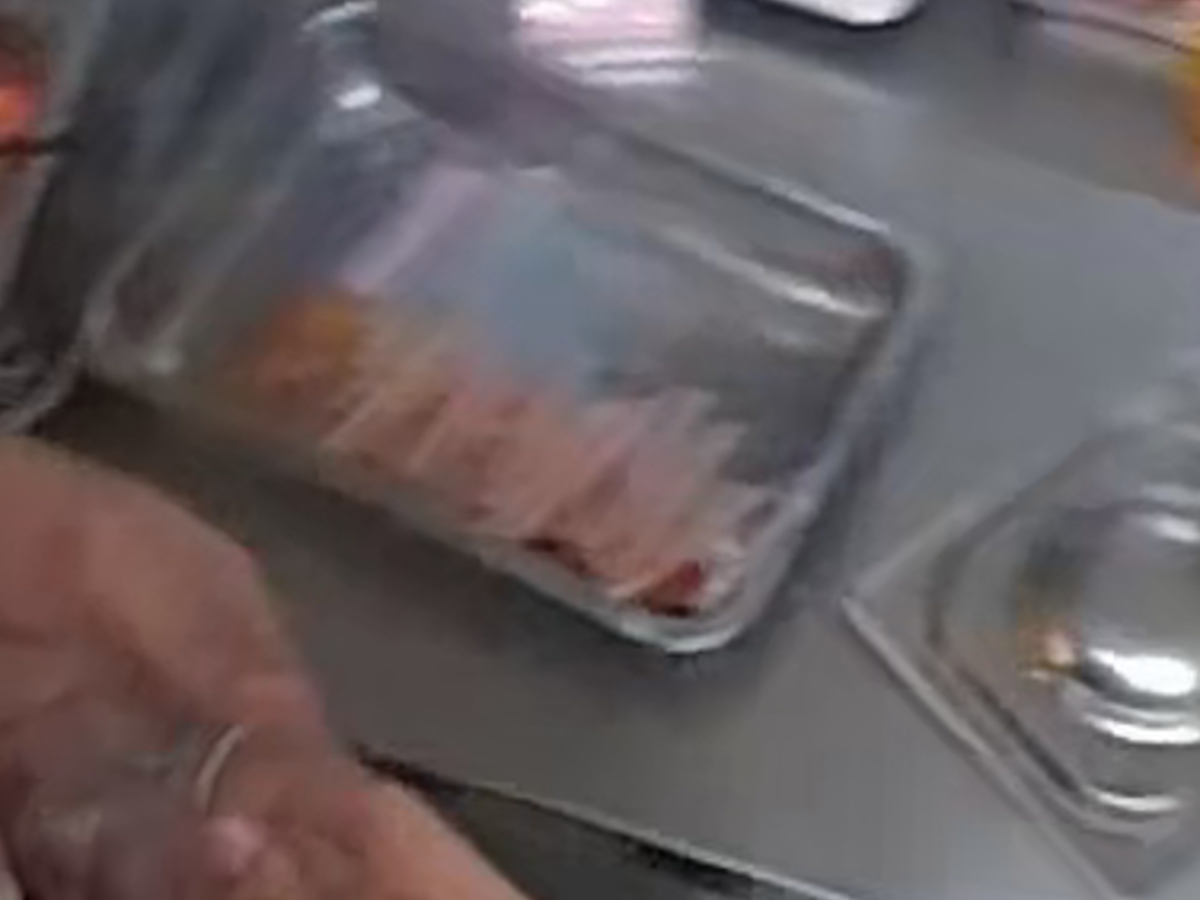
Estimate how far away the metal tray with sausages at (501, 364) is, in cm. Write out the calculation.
Opposite edges: (191, 160), (848, 475)
True span ≈ 29.1 cm
Span in pixels = √((848 − 191)² + (475 − 160)²) = 729 px
Focal length ≈ 2420 px
Depth = focal length × true span / span in pixels = 2420 × 29.1 / 729 = 96.6 cm
